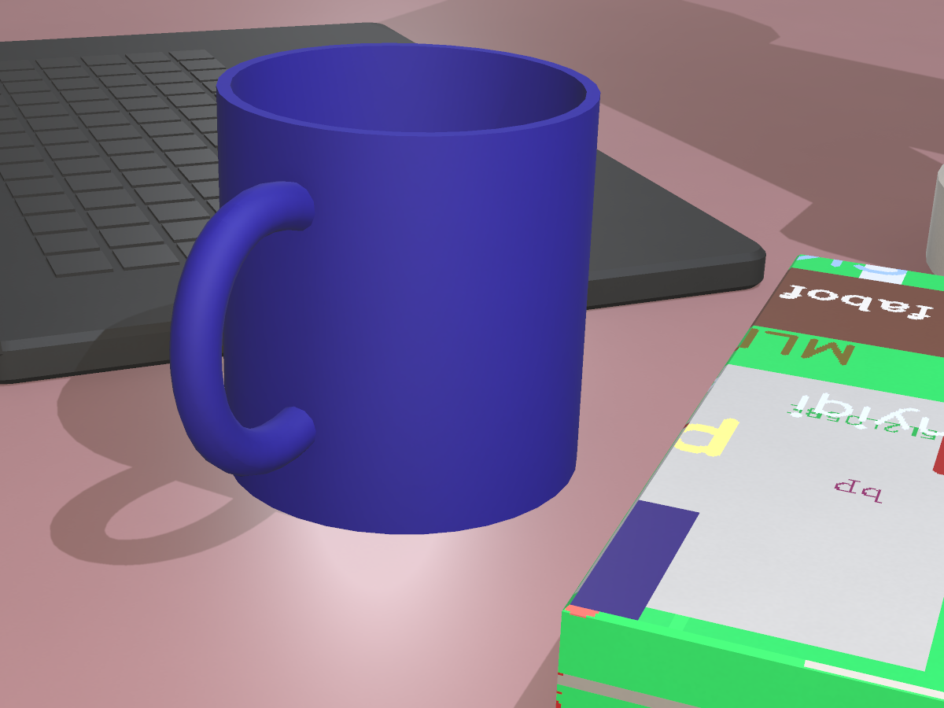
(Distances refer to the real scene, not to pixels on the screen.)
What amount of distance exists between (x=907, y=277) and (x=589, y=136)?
2.85 inches

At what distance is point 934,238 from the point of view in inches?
20.24

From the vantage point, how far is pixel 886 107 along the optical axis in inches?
28.44

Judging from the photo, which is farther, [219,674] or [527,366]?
[527,366]

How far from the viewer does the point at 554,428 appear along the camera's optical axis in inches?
14.51

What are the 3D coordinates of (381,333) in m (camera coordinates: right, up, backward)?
(-0.019, 0.004, -0.340)

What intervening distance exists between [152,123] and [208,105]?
0.107 feet

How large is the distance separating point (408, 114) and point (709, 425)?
0.523 ft

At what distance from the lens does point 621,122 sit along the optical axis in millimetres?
684

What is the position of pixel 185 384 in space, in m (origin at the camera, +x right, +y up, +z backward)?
(-0.055, -0.006, -0.316)

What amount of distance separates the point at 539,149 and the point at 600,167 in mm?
248

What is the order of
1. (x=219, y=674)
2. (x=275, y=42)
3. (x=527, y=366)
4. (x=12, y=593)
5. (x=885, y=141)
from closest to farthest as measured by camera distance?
1. (x=219, y=674)
2. (x=12, y=593)
3. (x=527, y=366)
4. (x=885, y=141)
5. (x=275, y=42)

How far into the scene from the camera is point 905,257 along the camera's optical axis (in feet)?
1.766

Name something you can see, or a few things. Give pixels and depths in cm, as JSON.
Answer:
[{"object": "mug", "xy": [392, 285], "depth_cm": 33.6}]

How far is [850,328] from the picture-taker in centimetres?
31.5

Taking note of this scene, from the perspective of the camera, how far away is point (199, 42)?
742 mm

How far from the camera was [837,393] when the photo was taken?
0.939ft

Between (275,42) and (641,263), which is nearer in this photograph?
(641,263)
